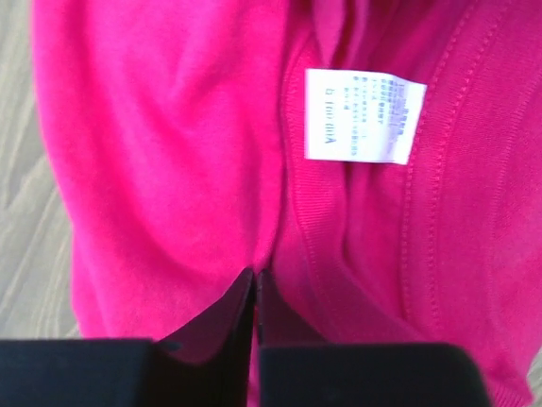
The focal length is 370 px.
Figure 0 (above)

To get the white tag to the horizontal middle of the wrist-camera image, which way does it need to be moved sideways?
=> left
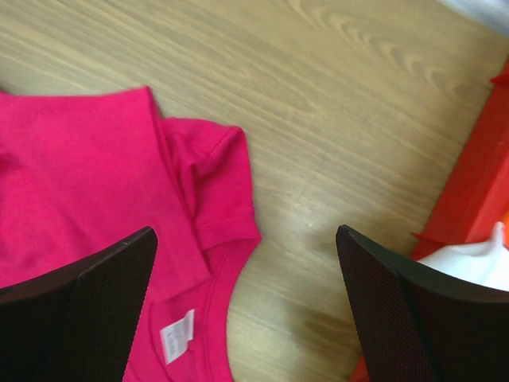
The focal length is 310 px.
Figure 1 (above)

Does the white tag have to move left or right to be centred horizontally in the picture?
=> right
